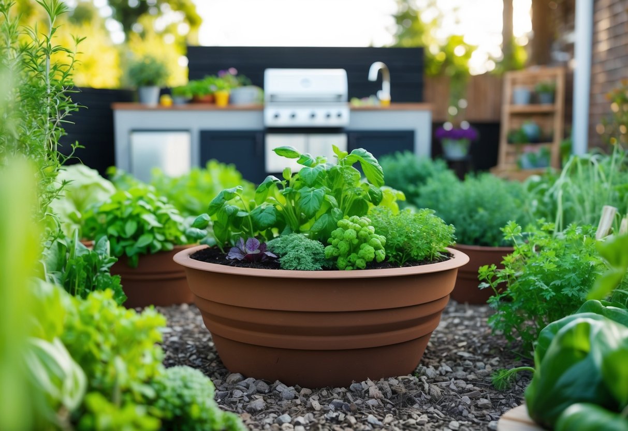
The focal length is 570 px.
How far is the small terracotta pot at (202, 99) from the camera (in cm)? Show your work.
Edge pixels: (192, 99), (214, 99)
Physical span ~ 21.9 cm
Span in the image = 214 - 192 = 22 px
Distance from the camera = focal length * physical span / span in the image = 570 * 21.9 / 22 = 567.4 cm
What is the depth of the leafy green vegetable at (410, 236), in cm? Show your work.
Edge pixels: (371, 224), (454, 229)
Physical span ~ 25.2 cm
Span in the image = sqrt((454 - 371)**2 + (229 - 224)**2) = 83 px
Distance from the camera = focal length * physical span / span in the image = 570 * 25.2 / 83 = 173.1 cm
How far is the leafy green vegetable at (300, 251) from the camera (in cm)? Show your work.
Edge pixels: (267, 248), (324, 250)
Physical span ~ 16.7 cm
Span in the image = sqrt((324 - 267)**2 + (250 - 248)**2) = 57 px
Distance from the camera = focal length * physical span / span in the image = 570 * 16.7 / 57 = 167.0 cm
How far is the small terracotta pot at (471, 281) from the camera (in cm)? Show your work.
Edge pixels: (454, 248), (513, 248)
Physical span ~ 26.7 cm
Span in the image = 513 - 454 = 59 px
Distance from the camera = focal length * physical span / span in the image = 570 * 26.7 / 59 = 257.9 cm
